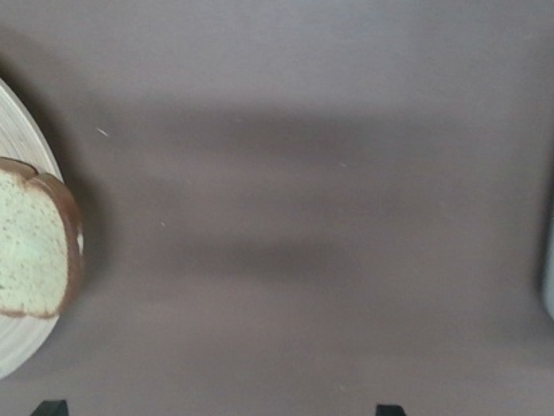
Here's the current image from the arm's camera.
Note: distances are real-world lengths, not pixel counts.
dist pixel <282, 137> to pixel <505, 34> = 16 centimetres.
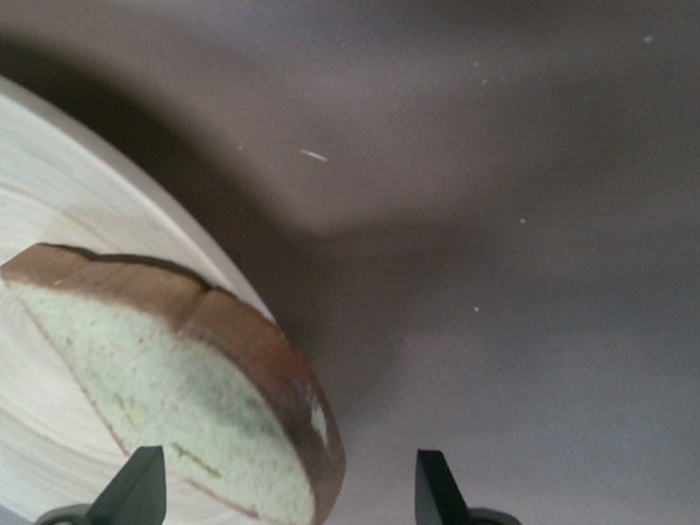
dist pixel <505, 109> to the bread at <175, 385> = 14 centimetres.
